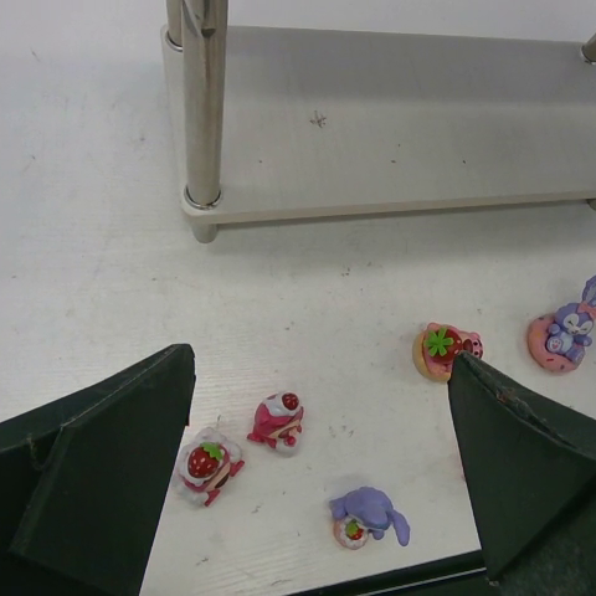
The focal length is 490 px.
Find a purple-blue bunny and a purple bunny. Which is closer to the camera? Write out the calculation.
Purple-blue bunny: pixel (368, 503), depth ≈ 35.8 cm
Purple bunny: pixel (571, 325), depth ≈ 47.0 cm
Depths: 35.8 < 47.0
Closer: purple-blue bunny
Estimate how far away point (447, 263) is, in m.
0.506
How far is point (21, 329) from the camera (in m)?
0.389
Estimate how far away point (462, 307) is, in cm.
49.4
